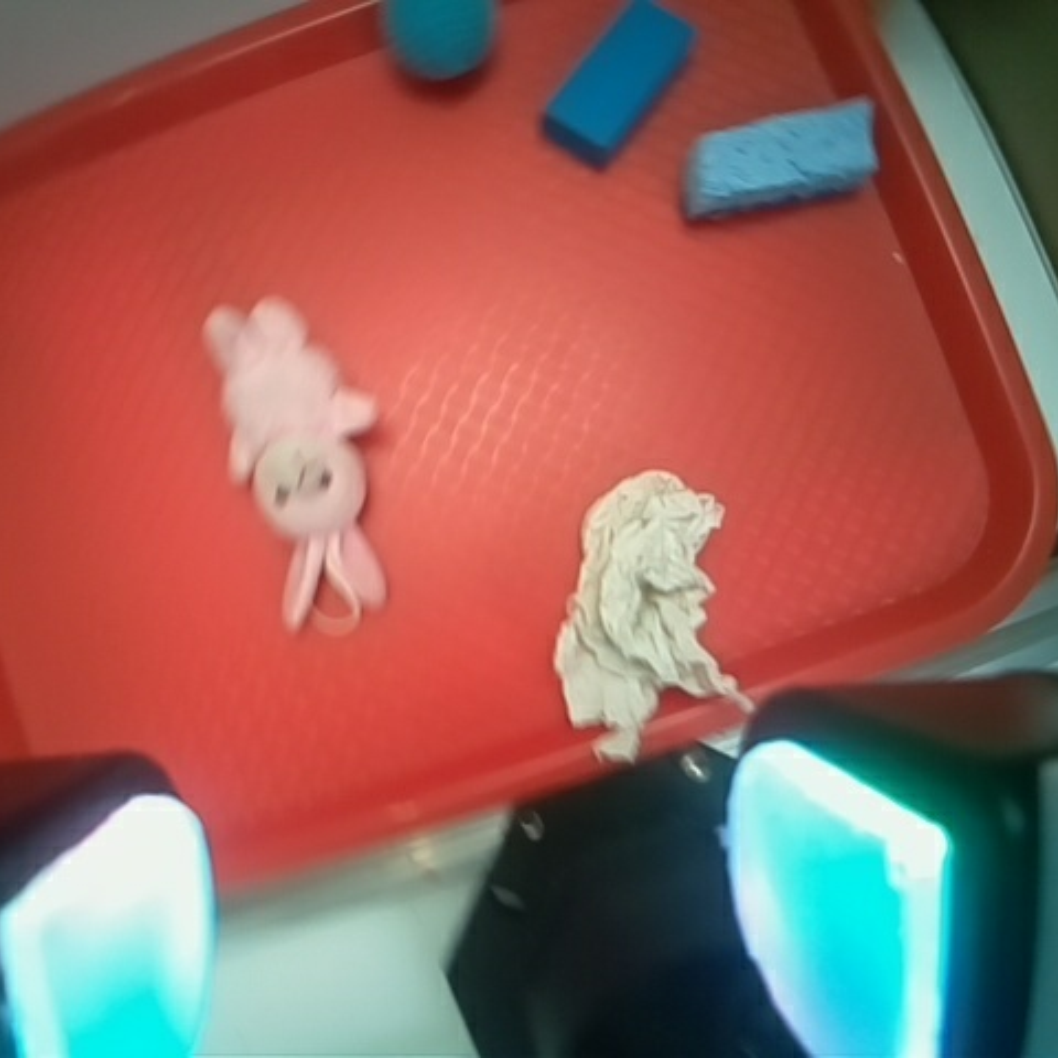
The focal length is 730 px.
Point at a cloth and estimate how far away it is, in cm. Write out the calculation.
Position in the image: (627, 644)
Endpoints: (623, 483), (656, 707)
Size in pixels = sqrt((656 - 623)^2 + (707 - 483)^2) = 226 px
Real size ≈ 7.8 cm
Distance = focal length * real size / size in pixels = 730 * 7.8 / 226 = 25.2 cm
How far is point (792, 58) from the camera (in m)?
0.273
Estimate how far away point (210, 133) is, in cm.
28.4
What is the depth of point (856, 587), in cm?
26.5
